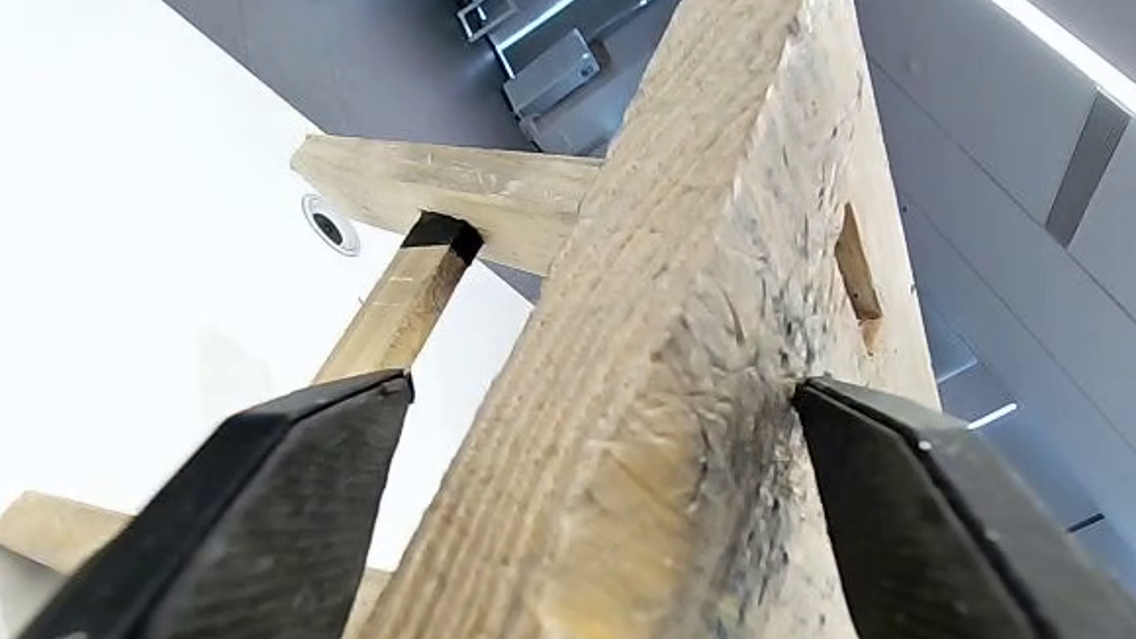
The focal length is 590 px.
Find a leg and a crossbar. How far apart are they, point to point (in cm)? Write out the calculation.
Leg: at (394, 310), depth ≈ 13.9 cm
Crossbar: at (463, 196), depth ≈ 14.1 cm
Offset across the image ≈ 3.1 cm
Depth offset = 14.1 - 13.9 = 0.2 cm
Total distance = √(offset across the image² + depth offset²) = √(3.1² + 0.2²) = 3.1 cm
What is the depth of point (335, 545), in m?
0.079
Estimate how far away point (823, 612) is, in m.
0.113
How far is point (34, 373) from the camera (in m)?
0.221
